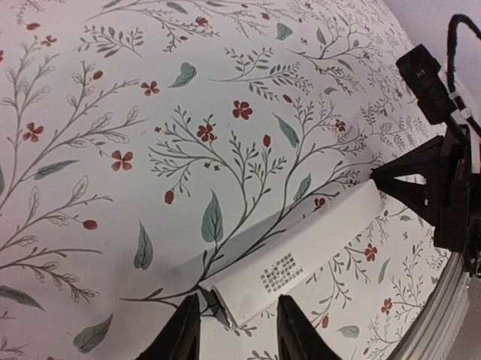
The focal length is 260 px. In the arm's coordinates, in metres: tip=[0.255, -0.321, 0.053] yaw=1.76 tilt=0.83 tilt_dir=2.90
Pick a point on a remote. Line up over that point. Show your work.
Remote: at (316, 240)
Going straight down, the gripper lands at: (215, 294)
Error right in the image ~ 0.064 m
Error up in the image ~ 0.028 m
Image right, in the arm's axes = (cos(yaw), sin(yaw)) = (cos(1.76), sin(1.76)) = (-0.188, 0.982)
Image up, in the arm's axes = (-sin(yaw), cos(yaw)) = (-0.982, -0.188)
Move = error right * image right + error up * image up = 0.064 * (-0.188, 0.982) + 0.028 * (-0.982, -0.188) = (-0.040, 0.058) m
New position = tip + move = (0.255, -0.321) + (-0.040, 0.058) = (0.215, -0.263) m
Length of the move = sqrt((-0.040)**2 + 0.058**2) = 0.070 m
Lined up already (within 0.02 m)? 0.070 >= 0.02, so no
